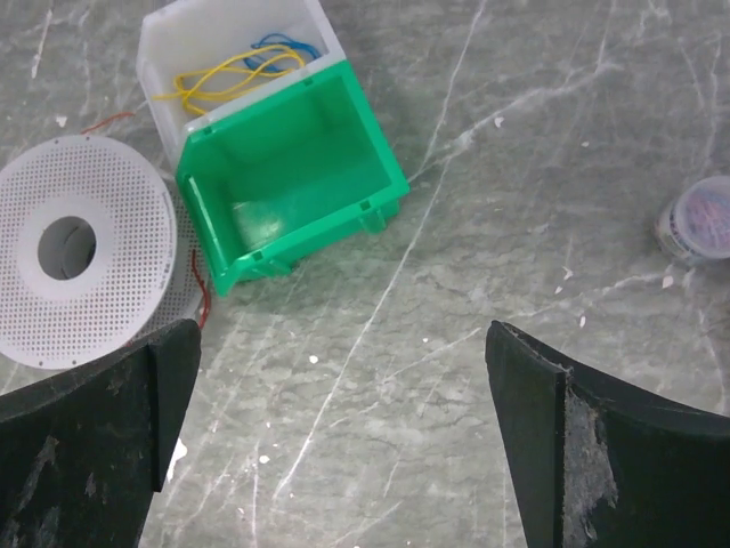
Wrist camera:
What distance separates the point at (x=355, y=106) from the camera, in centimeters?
About 37.8 cm

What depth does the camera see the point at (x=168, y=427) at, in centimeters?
About 12.6 cm

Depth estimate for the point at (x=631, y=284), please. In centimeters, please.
About 40.7 cm

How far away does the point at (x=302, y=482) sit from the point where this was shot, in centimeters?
About 41.7 cm

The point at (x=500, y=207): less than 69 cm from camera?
Yes

